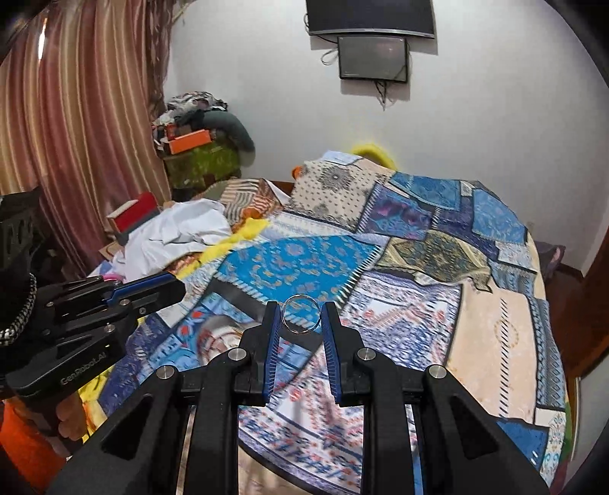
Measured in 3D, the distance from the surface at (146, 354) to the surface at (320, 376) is 28.2 cm.
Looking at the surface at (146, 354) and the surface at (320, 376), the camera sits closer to the surface at (320, 376).
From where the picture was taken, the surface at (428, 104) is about 99.2 cm away.
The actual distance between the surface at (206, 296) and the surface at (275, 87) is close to 152.7 cm.
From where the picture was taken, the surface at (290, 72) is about 121.2 cm away.
